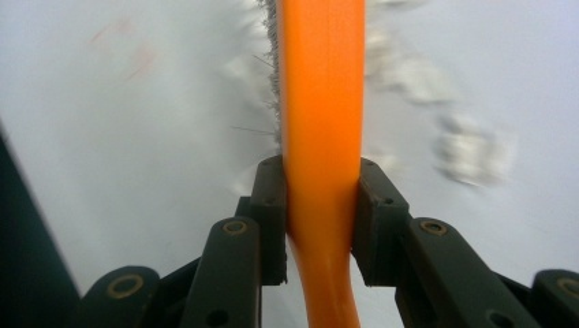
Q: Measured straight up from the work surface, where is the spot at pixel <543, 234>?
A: 0.0cm
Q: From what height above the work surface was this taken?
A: 19.2cm
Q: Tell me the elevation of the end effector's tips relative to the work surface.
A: 8.0cm
